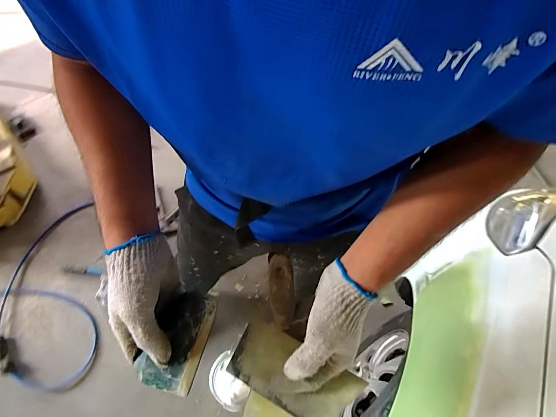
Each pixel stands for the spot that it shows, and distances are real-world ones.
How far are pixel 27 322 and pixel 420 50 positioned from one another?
143.3 centimetres

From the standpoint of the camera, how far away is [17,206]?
115.6cm

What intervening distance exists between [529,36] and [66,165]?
1583mm

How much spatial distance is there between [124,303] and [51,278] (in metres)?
1.142

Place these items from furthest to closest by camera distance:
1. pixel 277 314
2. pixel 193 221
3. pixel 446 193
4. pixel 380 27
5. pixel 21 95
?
1. pixel 21 95
2. pixel 193 221
3. pixel 277 314
4. pixel 446 193
5. pixel 380 27

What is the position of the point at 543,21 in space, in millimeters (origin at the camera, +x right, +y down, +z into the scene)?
(126, -89, 162)

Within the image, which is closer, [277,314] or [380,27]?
[380,27]

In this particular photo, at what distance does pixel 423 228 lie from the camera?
1.072ft

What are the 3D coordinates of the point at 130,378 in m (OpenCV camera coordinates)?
(-0.517, 0.591, 1.087)

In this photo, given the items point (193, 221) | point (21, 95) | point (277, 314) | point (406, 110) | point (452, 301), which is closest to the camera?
point (406, 110)

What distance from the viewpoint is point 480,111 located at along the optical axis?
220 mm

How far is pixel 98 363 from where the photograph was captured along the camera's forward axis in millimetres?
1085

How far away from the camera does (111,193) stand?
0.321 meters

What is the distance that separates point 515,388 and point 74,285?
1.279 m

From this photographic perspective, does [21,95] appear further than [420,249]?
Yes

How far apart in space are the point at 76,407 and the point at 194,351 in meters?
1.065

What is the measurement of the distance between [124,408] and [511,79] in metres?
1.305

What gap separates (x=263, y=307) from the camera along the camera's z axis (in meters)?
1.215

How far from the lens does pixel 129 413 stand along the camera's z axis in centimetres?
103.9

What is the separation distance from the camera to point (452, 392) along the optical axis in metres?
0.520

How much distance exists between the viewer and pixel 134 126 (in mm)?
359

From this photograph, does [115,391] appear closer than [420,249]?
No

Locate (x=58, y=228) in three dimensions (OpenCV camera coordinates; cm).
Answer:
(-88.6, 8.2, 122.9)
